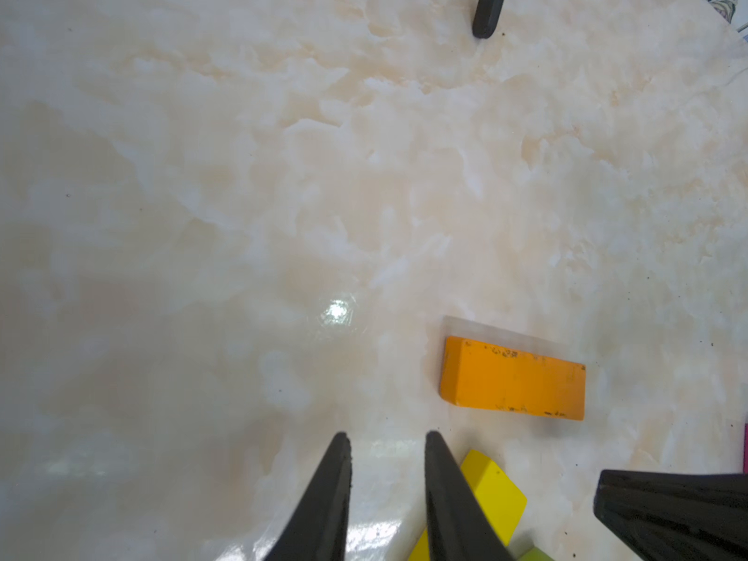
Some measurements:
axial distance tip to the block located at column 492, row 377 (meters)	0.05
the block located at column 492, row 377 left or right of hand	right
